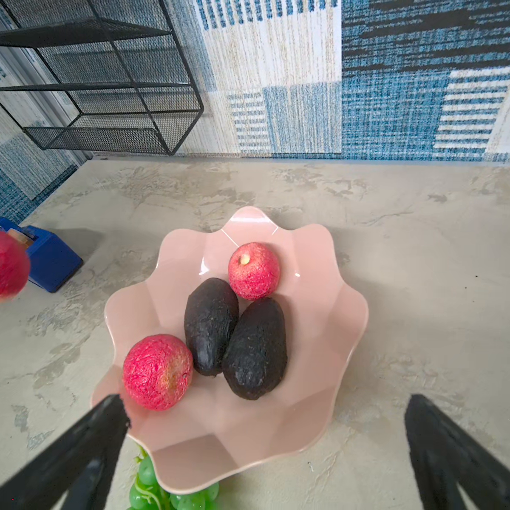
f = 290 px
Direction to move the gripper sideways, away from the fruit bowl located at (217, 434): right.
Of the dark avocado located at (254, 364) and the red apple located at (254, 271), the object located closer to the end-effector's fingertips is the dark avocado.
